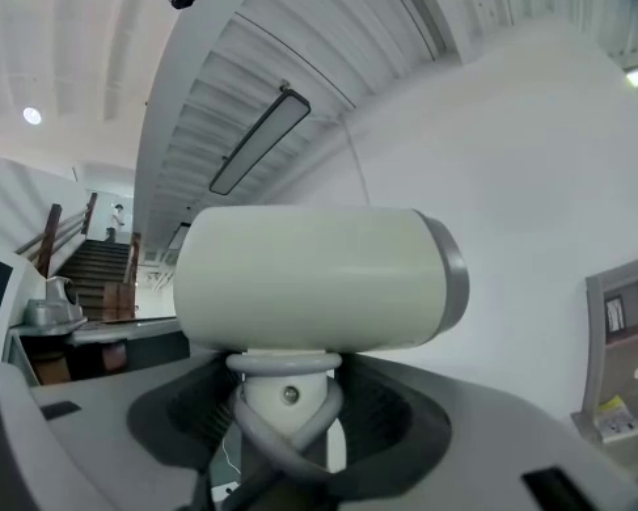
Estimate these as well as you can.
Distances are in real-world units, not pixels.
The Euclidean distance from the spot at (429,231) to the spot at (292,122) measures 1.3 metres.
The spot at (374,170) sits 1.3 metres from the camera.
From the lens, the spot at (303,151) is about 1.8 metres away.
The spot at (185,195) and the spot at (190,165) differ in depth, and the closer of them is the spot at (190,165).
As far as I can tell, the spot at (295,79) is 1.1 metres from the camera.
